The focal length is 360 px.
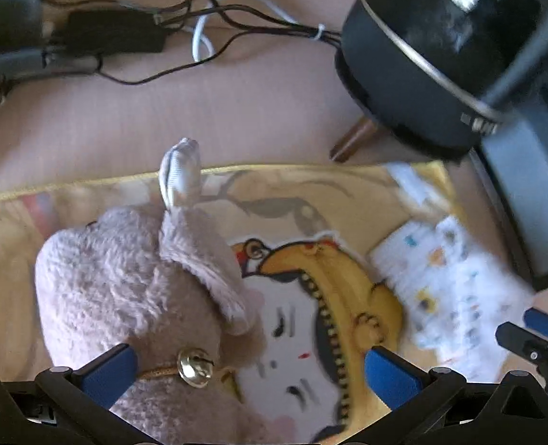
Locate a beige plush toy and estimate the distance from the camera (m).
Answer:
(135, 290), 0.143 m

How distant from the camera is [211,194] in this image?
0.30 meters

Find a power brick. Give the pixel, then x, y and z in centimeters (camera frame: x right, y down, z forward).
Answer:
(111, 33), at (-16.8, -21.1, 31.8)

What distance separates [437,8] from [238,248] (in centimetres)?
26.1

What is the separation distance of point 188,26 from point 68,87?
0.530 ft

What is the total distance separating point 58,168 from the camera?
0.874 feet

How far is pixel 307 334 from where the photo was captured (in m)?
0.27

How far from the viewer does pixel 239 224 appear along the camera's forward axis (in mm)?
294

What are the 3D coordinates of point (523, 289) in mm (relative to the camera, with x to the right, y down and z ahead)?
(239, 56, 274)

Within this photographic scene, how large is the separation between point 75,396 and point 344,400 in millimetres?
237

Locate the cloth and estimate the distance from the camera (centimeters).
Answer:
(441, 295), 31.1 centimeters

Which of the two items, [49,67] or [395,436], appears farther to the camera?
[49,67]

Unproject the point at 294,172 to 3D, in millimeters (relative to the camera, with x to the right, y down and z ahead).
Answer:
(20, -48, 339)

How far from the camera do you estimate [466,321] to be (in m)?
0.29

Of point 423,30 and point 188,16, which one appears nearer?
point 423,30

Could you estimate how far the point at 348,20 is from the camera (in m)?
0.32

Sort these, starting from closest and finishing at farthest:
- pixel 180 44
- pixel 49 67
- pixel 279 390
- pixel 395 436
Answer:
pixel 395 436 → pixel 279 390 → pixel 49 67 → pixel 180 44

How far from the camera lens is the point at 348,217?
1.108 ft

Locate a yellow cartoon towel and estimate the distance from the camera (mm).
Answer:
(321,309), 285 mm

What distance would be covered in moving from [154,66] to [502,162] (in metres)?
0.46

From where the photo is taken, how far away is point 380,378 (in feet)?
0.37
